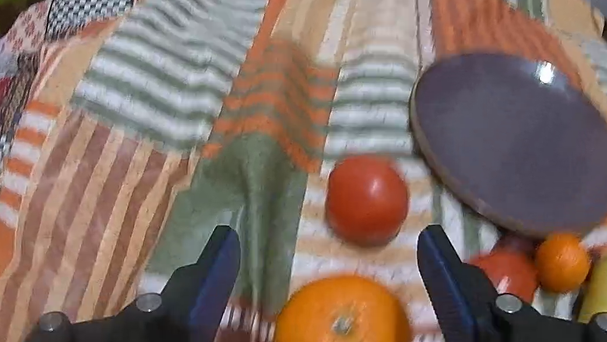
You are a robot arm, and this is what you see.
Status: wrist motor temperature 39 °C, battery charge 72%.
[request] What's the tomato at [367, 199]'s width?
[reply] Measured across, the tomato at [367, 199] comes to 1.8 inches.
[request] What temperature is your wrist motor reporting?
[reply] 39 °C
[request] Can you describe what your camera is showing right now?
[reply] A dark gripper is reaching over a colourful patchwork cloth with a large orange fruit, some red and orange round items and a dark plate on it.
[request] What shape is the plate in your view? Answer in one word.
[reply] Round
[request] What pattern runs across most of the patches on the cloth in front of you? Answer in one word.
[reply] Stripes
